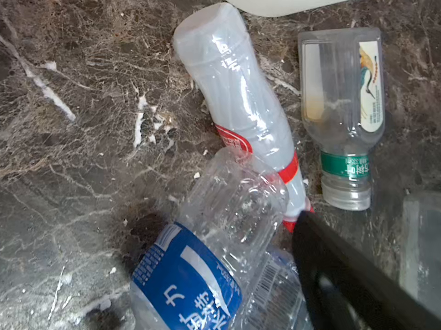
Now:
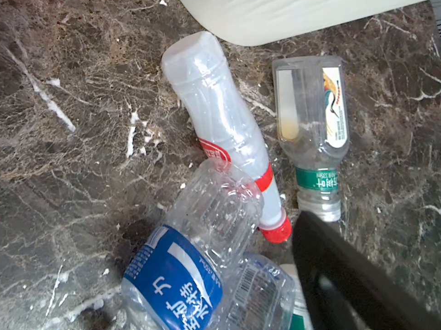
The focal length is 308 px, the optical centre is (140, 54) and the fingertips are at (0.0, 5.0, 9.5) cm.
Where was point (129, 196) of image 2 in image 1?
[138, 189]
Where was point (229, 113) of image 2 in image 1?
[252, 98]
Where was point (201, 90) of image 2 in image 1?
[219, 71]
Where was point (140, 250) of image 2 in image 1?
[150, 250]
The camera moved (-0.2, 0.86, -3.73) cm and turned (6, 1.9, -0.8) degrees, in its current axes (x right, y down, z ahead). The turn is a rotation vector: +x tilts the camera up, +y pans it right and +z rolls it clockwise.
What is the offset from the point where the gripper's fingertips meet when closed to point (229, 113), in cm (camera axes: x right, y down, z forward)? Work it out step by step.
Same point in image 1: (252, 98)
Lens distortion: small, but non-square pixels can throw off triangulation
Depth by eye: about 26.6 cm
Right of the camera: about 7.8 cm
Down from the camera: about 4.8 cm
From the fingertips = (right, down, depth) - fingertips = (7.8, 4.8, 26.6) - (0.0, 5.0, 9.5) = (7.8, -0.2, 17.1) cm
Would the fingertips close on that exact spot? no
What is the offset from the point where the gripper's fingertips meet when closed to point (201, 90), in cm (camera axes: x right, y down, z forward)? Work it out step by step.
Same point in image 1: (219, 71)
Lens distortion: small, but non-square pixels can throw off triangulation
Depth by eye: about 26.3 cm
Right of the camera: about 5.2 cm
Down from the camera: about 2.9 cm
From the fingertips = (right, down, depth) - fingertips = (5.2, 2.9, 26.3) - (0.0, 5.0, 9.5) = (5.2, -2.1, 16.8) cm
Would the fingertips close on that exact spot? no
